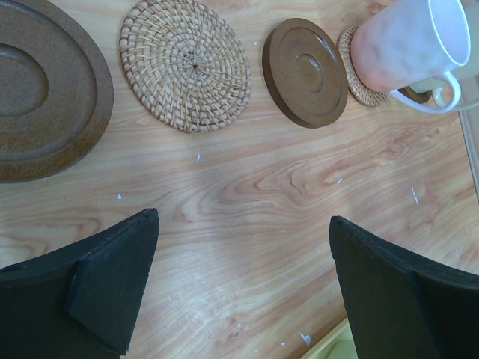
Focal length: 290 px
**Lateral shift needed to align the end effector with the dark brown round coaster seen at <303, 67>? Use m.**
Seen from the wrist camera, the dark brown round coaster seen at <303, 67> is offset from the fingertips by 0.055 meters right.

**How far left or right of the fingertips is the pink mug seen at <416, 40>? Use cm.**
Lining my fingers up with the pink mug seen at <416, 40> takes a sideways move of 15.9 centimeters right.

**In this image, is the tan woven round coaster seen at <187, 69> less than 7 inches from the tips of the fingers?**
yes

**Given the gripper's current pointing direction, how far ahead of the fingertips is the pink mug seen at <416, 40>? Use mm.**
The remaining forward travel before the fingers are even with the pink mug seen at <416, 40> is 199 millimeters.

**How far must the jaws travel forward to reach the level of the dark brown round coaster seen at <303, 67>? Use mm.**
To be level with the dark brown round coaster seen at <303, 67>, the gripper must still advance 194 millimeters.

